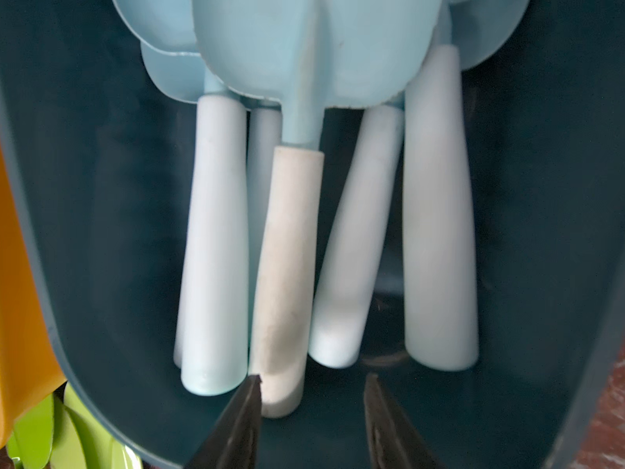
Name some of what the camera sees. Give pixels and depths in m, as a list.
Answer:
- blue storage box [66,243]: 0.097 m

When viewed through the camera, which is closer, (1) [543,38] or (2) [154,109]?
(1) [543,38]

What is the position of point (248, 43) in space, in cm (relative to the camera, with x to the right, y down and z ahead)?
(-2.1, -5.8, 8.5)

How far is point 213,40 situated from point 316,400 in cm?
13.8

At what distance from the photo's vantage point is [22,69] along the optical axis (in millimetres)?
82

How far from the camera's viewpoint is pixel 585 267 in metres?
0.060

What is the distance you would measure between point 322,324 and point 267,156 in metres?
0.067

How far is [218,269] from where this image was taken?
103mm

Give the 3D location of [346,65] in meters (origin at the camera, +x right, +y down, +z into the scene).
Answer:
(0.011, -0.051, 0.085)

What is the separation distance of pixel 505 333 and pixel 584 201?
0.043m

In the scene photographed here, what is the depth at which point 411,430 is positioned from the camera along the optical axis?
68mm

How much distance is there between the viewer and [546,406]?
0.067m

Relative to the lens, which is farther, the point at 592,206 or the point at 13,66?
the point at 13,66

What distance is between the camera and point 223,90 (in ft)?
0.334

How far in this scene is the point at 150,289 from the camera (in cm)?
12.8

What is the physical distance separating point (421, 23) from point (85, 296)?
0.495 feet

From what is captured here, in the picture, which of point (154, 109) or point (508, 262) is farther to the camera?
point (154, 109)

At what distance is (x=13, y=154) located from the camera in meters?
0.082
